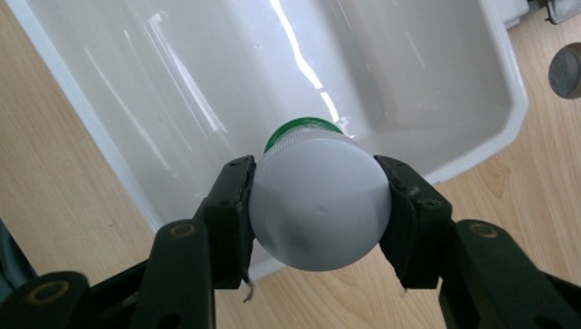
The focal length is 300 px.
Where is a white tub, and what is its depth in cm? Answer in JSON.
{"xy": [88, 117], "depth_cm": 11.7}
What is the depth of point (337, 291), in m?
0.280
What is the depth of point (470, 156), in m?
0.143
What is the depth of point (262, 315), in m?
0.278
